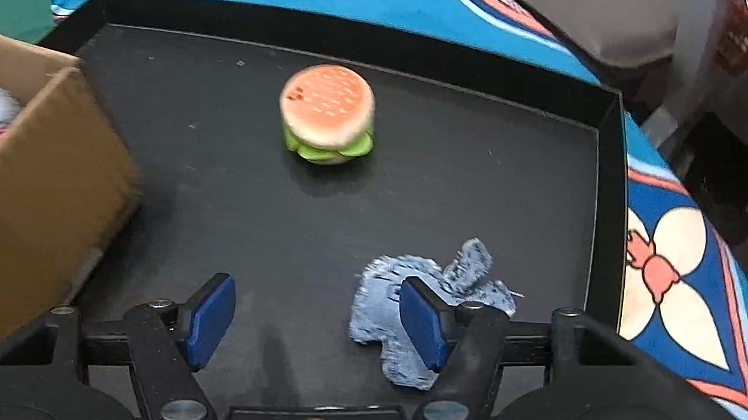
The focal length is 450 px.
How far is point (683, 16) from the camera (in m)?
0.298
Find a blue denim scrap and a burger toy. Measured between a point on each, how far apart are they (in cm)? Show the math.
Blue denim scrap: at (386, 289), depth ≈ 18.3 cm
Burger toy: at (327, 120), depth ≈ 22.4 cm
Difference across the image ≈ 8.0 cm
Depth difference = 22.4 − 18.3 = 4.1 cm
Straight-line distance = √(difference across the image² + depth difference²) = √(8.0² + 4.1²) = 9.0 cm
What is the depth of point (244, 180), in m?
0.243
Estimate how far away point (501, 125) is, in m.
0.250
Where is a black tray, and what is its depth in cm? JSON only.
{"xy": [611, 163], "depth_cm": 20.8}
